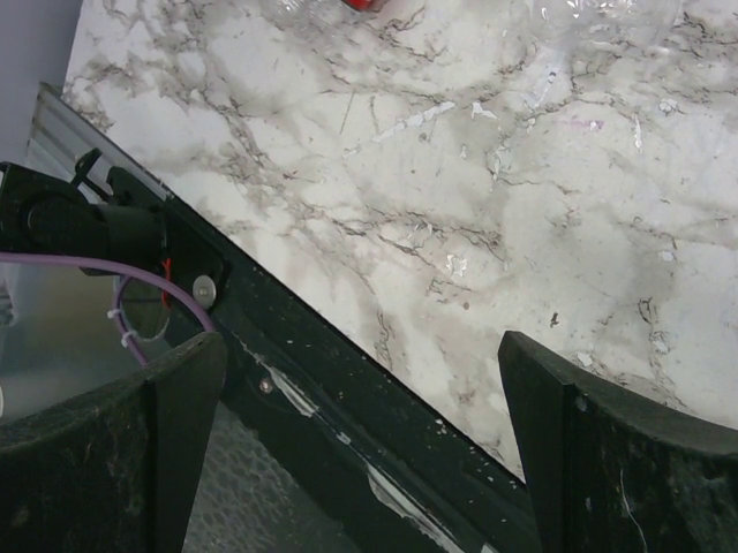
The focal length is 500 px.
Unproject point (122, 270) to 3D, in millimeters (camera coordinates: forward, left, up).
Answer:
(417, 204, 5)

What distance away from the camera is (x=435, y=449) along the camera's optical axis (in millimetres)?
324

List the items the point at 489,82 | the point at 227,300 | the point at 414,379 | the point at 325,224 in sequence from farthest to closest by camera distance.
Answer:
the point at 227,300
the point at 325,224
the point at 414,379
the point at 489,82

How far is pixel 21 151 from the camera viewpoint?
0.627 metres

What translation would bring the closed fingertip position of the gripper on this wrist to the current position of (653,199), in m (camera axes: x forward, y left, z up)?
(0.097, -0.146, 0.058)

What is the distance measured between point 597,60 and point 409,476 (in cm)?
27.6

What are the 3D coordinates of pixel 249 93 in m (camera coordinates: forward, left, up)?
(0.405, 0.096, 0.147)

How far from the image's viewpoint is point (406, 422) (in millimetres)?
336

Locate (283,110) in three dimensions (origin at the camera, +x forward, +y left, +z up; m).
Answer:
(0.385, 0.066, 0.128)

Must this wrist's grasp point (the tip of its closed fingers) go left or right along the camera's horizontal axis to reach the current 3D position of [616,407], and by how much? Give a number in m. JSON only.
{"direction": "right", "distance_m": 0.047}

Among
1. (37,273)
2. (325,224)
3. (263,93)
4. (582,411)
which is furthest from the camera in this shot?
(37,273)

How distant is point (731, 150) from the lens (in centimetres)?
22.7

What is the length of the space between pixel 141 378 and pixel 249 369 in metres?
0.318

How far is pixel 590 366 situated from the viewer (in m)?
0.267

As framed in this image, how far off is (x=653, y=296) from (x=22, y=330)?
73.6cm

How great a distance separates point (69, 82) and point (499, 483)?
1.977 feet

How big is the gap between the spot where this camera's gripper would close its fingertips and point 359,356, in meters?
0.210

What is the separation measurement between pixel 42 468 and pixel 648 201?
0.873 feet

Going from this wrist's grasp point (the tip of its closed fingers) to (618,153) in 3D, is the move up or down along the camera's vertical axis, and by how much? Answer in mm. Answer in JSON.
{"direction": "up", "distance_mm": 83}

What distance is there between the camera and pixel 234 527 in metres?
0.438

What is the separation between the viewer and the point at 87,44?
0.542 meters

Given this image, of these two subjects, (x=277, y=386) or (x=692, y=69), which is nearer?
(x=692, y=69)

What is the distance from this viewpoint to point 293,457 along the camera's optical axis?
15.44 inches

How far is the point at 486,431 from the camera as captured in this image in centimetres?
30.3

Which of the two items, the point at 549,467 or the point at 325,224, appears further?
the point at 325,224

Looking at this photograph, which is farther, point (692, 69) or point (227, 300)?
point (227, 300)

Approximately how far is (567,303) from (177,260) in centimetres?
34.0
